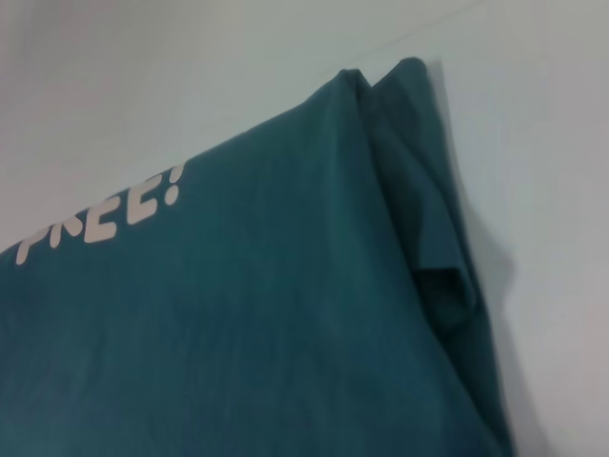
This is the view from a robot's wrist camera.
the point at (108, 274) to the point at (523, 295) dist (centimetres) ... 26.7
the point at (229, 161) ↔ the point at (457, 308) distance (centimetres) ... 17.0
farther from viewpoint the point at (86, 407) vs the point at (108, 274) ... point at (108, 274)
